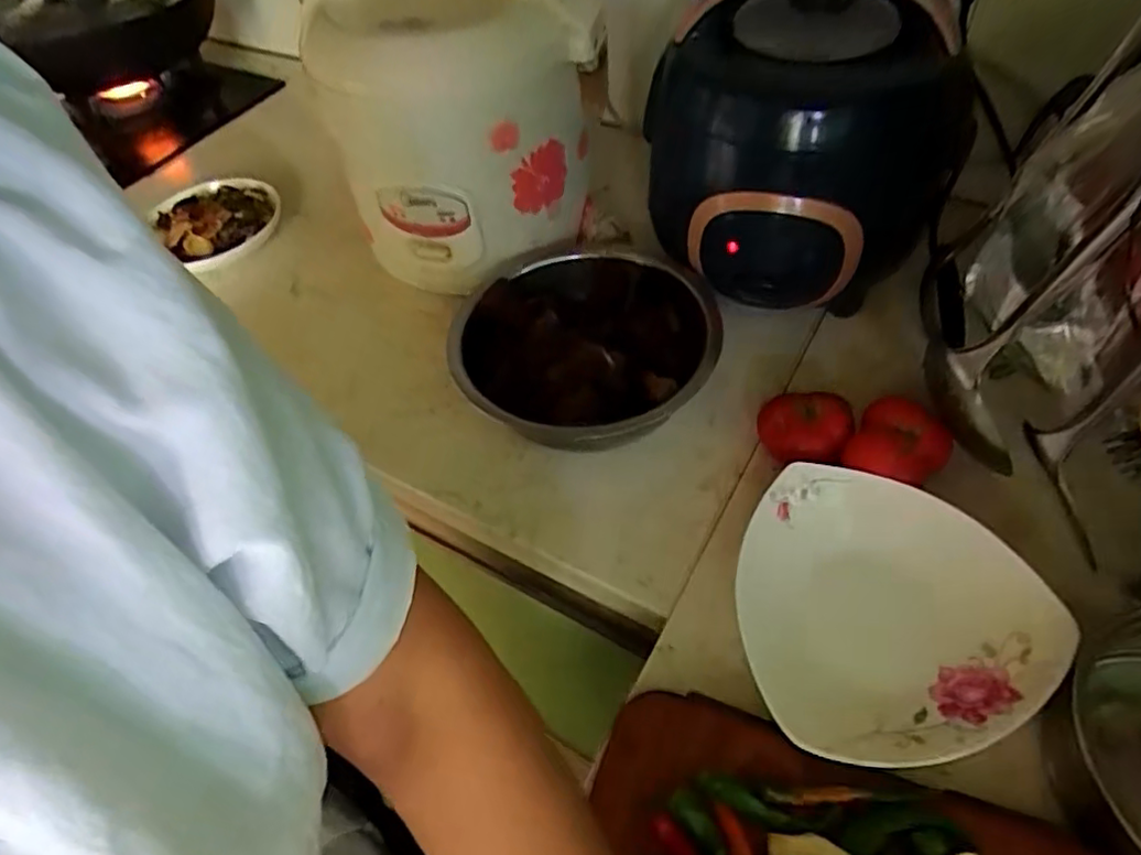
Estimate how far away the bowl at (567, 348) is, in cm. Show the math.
Edge pixels: (447, 347), (723, 347)
Physical size ≈ 24.4 cm
Size in pixels = 723 - 447 = 276 px
Focal length ≈ 680 px
Depth = focal length * physical size / size in pixels = 680 * 24.4 / 276 = 60.1 cm
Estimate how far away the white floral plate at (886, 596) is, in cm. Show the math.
Edge pixels: (736, 622), (1076, 622)
Physical size ≈ 22.8 cm
Size in pixels = 1076 - 736 = 340 px
Depth = focal length * physical size / size in pixels = 680 * 22.8 / 340 = 45.6 cm
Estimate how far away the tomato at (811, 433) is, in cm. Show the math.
Edge pixels: (756, 428), (855, 428)
Physical size ≈ 7.9 cm
Size in pixels = 855 - 756 = 99 px
Depth = focal length * physical size / size in pixels = 680 * 7.9 / 99 = 54.3 cm
